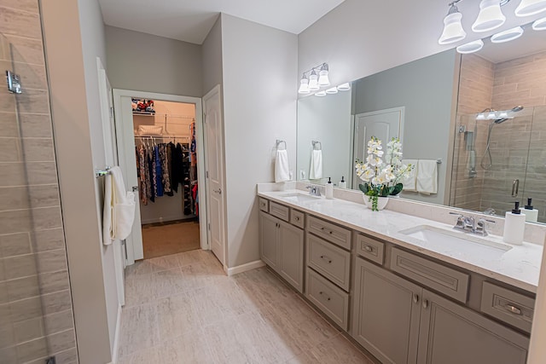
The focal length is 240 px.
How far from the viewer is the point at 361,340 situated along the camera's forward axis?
63.9 inches

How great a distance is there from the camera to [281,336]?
6.13ft

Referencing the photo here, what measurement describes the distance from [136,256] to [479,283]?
11.1ft

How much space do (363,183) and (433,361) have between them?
1348 mm

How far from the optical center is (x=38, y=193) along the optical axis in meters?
1.28

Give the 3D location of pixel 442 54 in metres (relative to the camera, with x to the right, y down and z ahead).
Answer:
(1.14, -0.86, 1.64)

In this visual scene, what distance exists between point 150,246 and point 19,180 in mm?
2591

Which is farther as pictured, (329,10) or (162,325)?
(329,10)

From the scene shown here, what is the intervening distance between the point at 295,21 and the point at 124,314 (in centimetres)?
330

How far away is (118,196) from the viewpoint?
63.3 inches

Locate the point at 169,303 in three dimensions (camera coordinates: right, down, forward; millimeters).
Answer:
(-968, 1139, 2283)

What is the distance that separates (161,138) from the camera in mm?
4605

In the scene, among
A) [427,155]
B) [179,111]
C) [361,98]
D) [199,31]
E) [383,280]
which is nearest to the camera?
[383,280]

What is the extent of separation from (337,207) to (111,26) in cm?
311

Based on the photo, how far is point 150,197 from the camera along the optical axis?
4492mm

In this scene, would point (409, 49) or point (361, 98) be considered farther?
point (361, 98)

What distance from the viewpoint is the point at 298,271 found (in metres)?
2.24

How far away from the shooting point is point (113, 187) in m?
1.60

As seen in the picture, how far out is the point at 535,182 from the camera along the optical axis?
1.30 m

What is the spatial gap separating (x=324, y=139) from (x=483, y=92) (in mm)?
1447

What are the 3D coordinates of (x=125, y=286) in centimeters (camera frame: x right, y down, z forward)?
(-155, 110, 258)

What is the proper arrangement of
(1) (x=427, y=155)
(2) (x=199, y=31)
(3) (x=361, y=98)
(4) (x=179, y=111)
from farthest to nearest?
(4) (x=179, y=111) > (2) (x=199, y=31) > (3) (x=361, y=98) > (1) (x=427, y=155)

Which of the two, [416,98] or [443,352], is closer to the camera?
[443,352]
